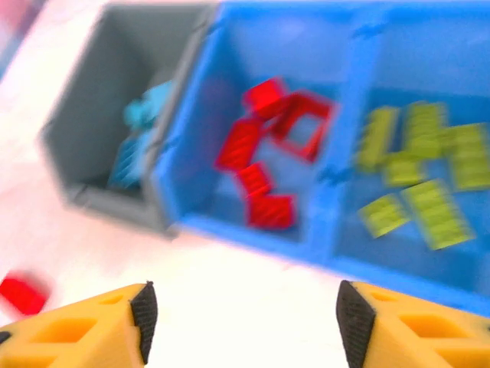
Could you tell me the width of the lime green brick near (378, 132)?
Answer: I'd say 2.8 centimetres.
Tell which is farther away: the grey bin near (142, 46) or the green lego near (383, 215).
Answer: It's the grey bin.
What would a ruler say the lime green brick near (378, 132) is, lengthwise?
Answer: 6.9 centimetres or so.
